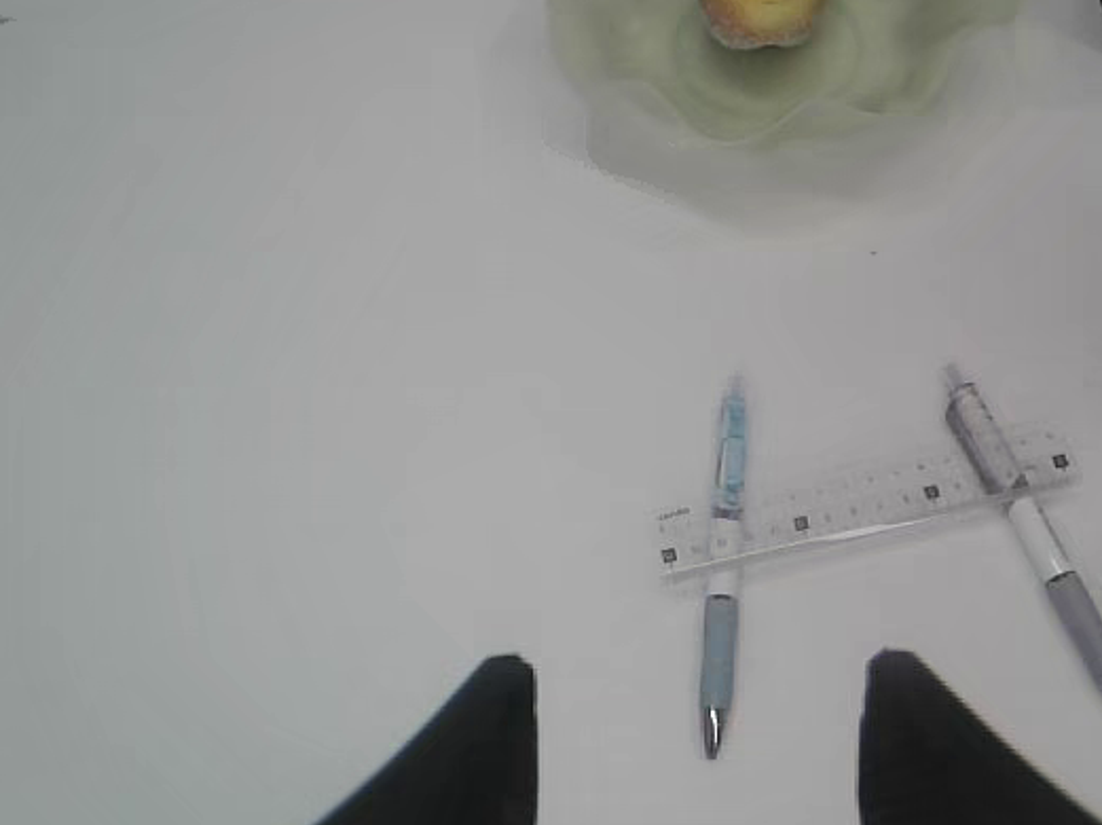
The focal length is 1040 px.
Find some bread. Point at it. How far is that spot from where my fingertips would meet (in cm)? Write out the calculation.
Where the fingertips would meet: at (698, 728), depth ≈ 12.0 cm
Bread: at (749, 24), depth ≈ 45.7 cm
Ahead = object depth - fingertip depth = 45.7 - 12.0 = 33.7 cm
Right of the fingertips ≈ 2.9 cm
Down from the fingertips ≈ -22.0 cm
Total distance = sqrt(ahead^2 + right^2 + down^2) = sqrt(33.7^2 + 2.9^2 + (-22.0)^2) = 40.3 cm
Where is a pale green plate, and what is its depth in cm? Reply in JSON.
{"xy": [631, 43], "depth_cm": 50.6}
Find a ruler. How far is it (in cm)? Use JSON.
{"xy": [891, 493], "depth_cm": 38.5}
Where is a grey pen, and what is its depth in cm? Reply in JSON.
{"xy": [726, 510], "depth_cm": 38.5}
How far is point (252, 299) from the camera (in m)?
0.455
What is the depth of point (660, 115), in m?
0.491
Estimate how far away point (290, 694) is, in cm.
37.3
